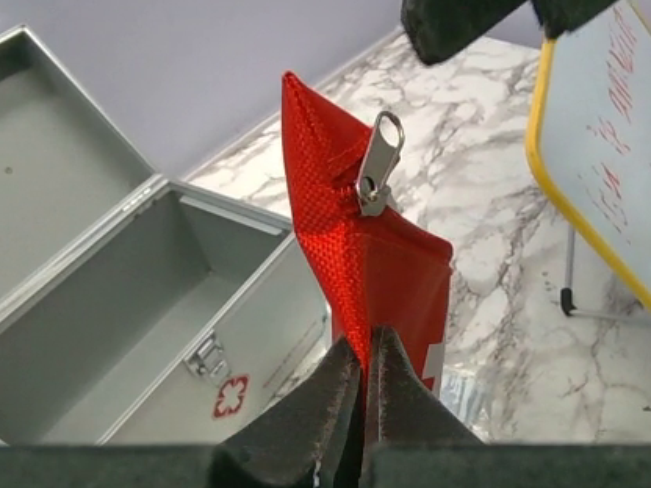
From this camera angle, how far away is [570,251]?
1.854 ft

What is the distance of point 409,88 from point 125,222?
0.45m

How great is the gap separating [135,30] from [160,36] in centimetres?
3.0

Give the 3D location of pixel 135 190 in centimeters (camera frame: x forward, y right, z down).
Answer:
(55.7, -16.3, -4.6)

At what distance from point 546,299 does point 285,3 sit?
20.30 inches

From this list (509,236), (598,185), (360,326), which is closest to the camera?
(360,326)

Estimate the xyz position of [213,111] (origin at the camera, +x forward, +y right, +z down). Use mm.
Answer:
(787, -136, -163)

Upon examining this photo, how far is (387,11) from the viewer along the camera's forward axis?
95.7 cm

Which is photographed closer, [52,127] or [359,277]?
[359,277]

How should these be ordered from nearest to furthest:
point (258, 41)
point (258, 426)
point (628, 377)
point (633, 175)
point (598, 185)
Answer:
point (258, 426)
point (598, 185)
point (633, 175)
point (628, 377)
point (258, 41)

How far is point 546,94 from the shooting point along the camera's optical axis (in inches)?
13.33

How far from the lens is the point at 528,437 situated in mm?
443

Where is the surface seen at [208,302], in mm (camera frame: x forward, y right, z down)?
(613, -112, 57)

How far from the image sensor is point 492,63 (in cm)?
84.5

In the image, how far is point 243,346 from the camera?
0.47 meters

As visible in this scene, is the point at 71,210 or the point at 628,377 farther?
the point at 71,210

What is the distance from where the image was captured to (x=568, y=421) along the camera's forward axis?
1.458 ft

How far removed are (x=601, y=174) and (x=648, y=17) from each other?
523mm

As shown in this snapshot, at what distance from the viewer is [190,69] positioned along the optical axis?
74.1 cm

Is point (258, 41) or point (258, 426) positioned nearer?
point (258, 426)

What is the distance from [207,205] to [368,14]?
0.52 meters

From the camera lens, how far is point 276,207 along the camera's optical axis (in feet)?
2.31

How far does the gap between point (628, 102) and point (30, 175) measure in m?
0.48
